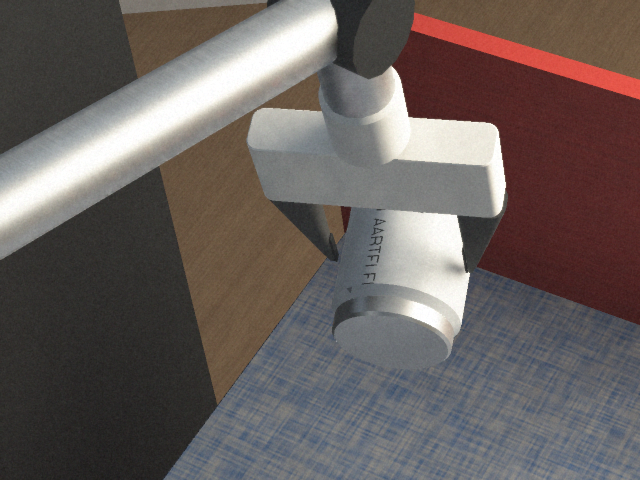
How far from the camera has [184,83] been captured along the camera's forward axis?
893 millimetres

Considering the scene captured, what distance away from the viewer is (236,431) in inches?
62.30

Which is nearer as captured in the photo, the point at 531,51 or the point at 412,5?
the point at 412,5

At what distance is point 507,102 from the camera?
4.922ft

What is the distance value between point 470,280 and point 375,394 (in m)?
0.150

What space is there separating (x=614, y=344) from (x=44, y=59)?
0.559m

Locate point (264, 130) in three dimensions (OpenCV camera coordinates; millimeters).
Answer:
(-33, -65, 1099)

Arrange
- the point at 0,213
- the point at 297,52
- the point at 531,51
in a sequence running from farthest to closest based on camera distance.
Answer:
1. the point at 531,51
2. the point at 297,52
3. the point at 0,213

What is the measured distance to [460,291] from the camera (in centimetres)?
119.7

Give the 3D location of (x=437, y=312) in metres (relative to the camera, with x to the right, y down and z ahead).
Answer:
(0.075, 0.046, 1.178)

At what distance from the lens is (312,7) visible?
95.0 centimetres

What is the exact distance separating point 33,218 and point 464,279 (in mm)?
435

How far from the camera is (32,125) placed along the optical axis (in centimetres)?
165.7

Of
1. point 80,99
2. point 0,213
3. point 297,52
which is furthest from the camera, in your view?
point 80,99

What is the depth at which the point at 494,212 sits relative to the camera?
1.107 m

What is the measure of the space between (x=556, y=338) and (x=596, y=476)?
0.487 ft

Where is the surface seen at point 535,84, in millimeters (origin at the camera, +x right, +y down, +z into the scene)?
(171, -123, 1468)

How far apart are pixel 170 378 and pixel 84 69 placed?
46.5cm

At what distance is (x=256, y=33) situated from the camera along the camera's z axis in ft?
3.041

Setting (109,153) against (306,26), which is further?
(306,26)

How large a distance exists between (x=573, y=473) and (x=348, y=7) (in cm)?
67.3

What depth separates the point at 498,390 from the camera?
5.190ft

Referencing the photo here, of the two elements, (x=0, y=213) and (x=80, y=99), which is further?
(x=80, y=99)
